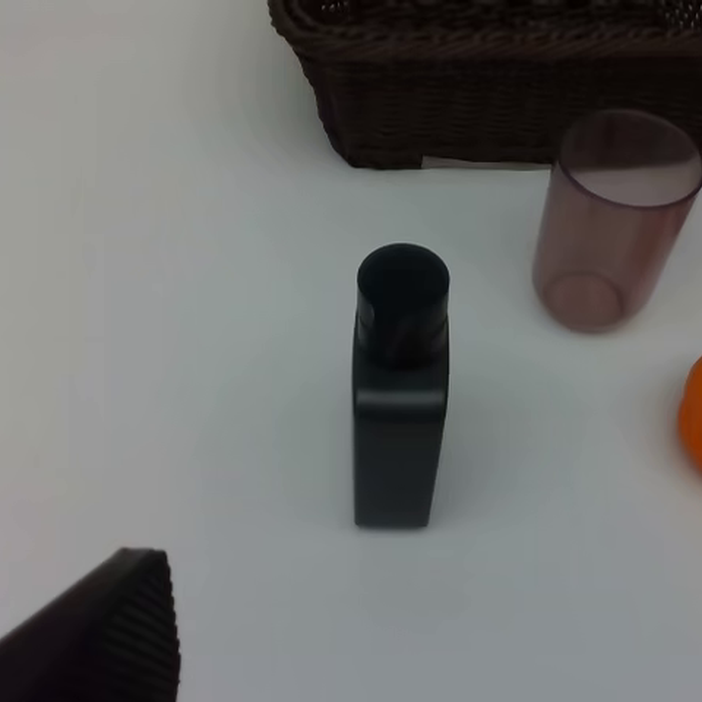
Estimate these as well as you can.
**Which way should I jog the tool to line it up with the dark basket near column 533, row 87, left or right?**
right

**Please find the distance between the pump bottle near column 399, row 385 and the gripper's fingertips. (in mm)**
175 mm

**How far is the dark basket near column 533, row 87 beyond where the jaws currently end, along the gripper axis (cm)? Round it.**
39 cm

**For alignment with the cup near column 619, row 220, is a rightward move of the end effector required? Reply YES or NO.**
YES

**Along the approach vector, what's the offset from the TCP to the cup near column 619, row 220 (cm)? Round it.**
28 cm

